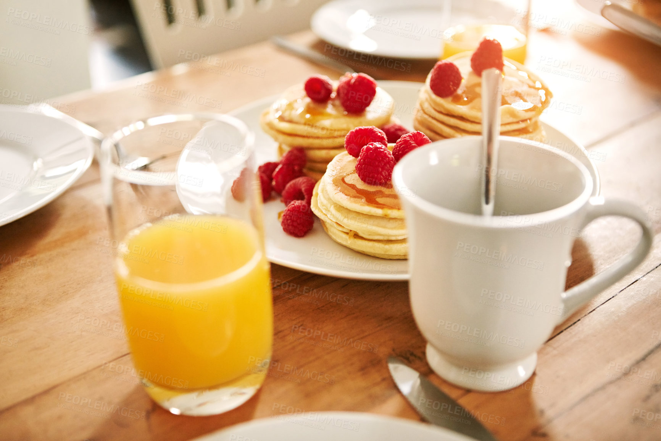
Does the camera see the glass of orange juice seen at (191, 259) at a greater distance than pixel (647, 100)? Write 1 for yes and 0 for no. 0
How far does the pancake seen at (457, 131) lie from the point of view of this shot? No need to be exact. Maybe 57 cm.
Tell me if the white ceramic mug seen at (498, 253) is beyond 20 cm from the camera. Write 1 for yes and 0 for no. 1
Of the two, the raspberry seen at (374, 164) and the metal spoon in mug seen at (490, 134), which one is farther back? That would be the raspberry.
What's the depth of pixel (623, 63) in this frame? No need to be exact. Maybe 75 cm.
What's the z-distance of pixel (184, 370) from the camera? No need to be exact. That's 39 cm.
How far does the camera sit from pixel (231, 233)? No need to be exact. Approximately 40 cm.
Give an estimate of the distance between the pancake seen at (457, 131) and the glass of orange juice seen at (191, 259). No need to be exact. Straight line: 24 cm.
